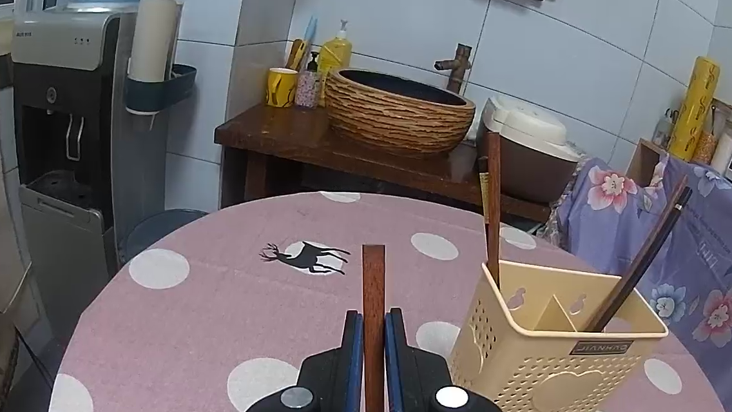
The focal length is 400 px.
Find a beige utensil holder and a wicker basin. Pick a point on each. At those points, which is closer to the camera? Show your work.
Beige utensil holder: at (528, 356), depth: about 20.7 cm
Wicker basin: at (389, 112), depth: about 82.1 cm
Depths: 20.7 < 82.1
Answer: beige utensil holder
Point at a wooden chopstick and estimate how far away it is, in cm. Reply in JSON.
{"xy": [679, 196], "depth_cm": 25.5}
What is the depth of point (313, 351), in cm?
34.9
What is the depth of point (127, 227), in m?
0.81
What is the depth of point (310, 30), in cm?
109.8
